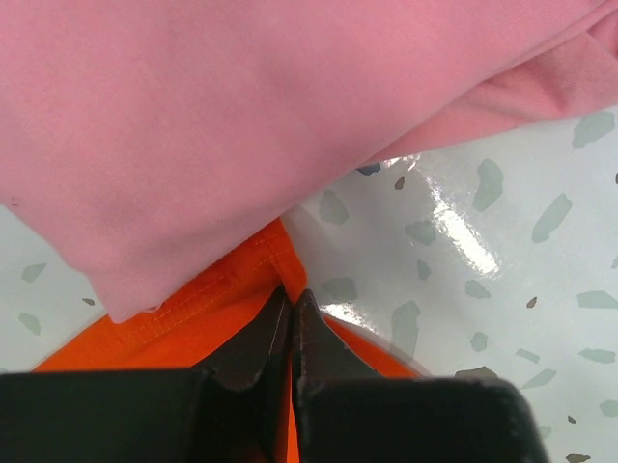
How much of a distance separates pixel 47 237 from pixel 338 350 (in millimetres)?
97

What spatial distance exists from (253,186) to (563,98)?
88 millimetres

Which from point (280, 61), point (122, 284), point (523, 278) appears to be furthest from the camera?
point (523, 278)

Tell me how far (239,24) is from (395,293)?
107 millimetres

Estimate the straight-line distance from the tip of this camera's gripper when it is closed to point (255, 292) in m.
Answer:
0.016

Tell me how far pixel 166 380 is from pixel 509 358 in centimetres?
15.9

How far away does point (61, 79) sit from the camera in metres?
0.096

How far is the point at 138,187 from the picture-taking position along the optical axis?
0.342ft

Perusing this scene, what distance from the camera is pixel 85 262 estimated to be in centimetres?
11.5

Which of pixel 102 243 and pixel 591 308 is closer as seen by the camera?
pixel 102 243

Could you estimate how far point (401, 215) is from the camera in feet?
0.454

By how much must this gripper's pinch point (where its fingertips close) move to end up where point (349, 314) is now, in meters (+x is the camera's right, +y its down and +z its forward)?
(0.022, 0.008, 0.005)

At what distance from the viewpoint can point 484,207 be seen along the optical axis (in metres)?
0.135

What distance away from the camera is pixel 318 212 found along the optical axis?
0.140m

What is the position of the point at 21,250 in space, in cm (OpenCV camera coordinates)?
(-12.0, 0.6, 15.2)

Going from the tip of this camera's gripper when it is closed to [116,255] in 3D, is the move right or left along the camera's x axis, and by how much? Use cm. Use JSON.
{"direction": "left", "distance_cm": 5.1}

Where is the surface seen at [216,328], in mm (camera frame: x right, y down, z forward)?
(-40, 38, 154)

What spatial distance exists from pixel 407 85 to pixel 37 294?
16.8cm

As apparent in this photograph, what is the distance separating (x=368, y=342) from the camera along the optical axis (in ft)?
0.515

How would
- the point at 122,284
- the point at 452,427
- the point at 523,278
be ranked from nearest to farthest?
the point at 452,427
the point at 122,284
the point at 523,278

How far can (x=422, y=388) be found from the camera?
3.3 centimetres

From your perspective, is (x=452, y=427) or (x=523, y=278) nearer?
(x=452, y=427)

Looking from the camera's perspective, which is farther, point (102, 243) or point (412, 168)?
point (412, 168)

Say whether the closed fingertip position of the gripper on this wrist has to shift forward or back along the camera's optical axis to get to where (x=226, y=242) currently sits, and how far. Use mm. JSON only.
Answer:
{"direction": "back", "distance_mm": 34}

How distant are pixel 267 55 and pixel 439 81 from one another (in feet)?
0.143

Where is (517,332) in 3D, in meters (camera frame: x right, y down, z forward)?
(0.082, 0.040, 0.151)

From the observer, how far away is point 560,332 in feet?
0.493
